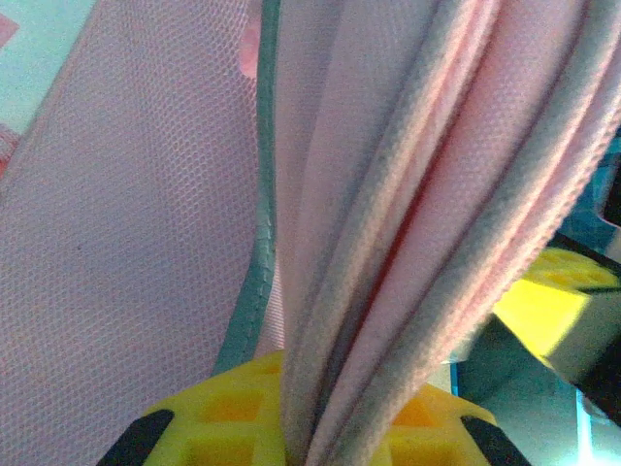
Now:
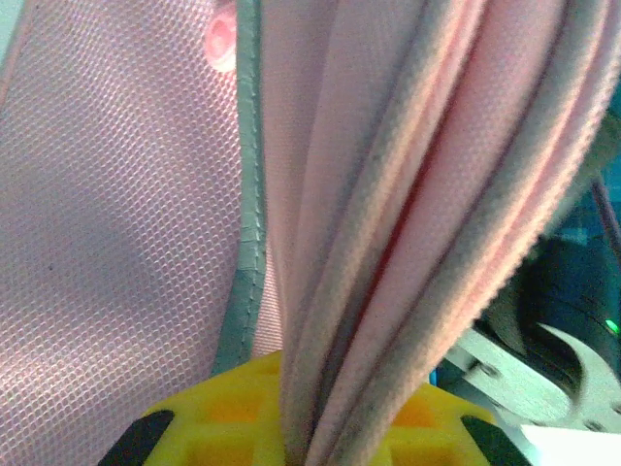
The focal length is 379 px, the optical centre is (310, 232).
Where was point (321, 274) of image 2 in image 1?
moved
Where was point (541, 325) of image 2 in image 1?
moved
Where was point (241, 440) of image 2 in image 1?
on the gripper
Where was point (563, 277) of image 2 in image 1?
moved
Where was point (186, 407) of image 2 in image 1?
on the gripper
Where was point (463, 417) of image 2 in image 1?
on the gripper
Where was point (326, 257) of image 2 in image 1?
moved
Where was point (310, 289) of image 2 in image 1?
moved
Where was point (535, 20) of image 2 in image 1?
moved
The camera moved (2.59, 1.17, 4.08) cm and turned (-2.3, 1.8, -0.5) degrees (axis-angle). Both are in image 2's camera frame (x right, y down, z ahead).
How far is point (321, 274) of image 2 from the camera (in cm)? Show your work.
In image 1: it moved, so can't triangulate
Depth by eye: about 6.1 cm
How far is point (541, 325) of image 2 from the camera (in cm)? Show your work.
In image 1: it moved, so can't triangulate
Depth by eye: about 15.0 cm
